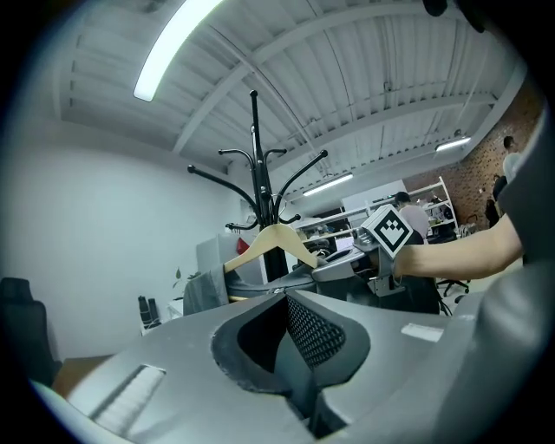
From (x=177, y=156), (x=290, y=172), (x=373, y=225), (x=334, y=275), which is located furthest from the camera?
(x=290, y=172)

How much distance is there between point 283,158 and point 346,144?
3.917ft

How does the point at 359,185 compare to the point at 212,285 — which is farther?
the point at 359,185

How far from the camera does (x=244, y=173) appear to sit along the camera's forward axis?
217.5 cm

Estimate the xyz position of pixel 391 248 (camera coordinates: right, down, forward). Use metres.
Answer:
(0.173, 0.039, 0.166)

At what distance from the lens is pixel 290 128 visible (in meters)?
1.611

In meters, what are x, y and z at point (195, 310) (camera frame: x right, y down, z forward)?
(-0.180, 0.186, 0.219)

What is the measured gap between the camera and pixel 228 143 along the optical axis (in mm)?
1678

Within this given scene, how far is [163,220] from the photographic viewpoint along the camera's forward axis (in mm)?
1125

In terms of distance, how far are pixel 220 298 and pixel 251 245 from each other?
0.407 ft

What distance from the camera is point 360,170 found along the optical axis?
108.49 inches

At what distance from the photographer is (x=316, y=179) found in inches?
125.60

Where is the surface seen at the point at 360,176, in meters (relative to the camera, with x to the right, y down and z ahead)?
(2.145, -1.266, 3.077)

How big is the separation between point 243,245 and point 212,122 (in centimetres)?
156.0

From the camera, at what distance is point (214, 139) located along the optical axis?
1.536m

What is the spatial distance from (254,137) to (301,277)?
41.0 cm

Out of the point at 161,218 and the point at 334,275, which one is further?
the point at 161,218

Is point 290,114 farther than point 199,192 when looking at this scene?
No

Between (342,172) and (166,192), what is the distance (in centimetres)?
348.3

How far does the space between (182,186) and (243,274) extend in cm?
129.3

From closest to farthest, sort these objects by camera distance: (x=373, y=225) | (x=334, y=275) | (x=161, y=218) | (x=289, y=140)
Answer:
(x=373, y=225) < (x=334, y=275) < (x=161, y=218) < (x=289, y=140)

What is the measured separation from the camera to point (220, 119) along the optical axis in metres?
1.270

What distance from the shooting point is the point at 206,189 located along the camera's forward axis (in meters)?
1.658
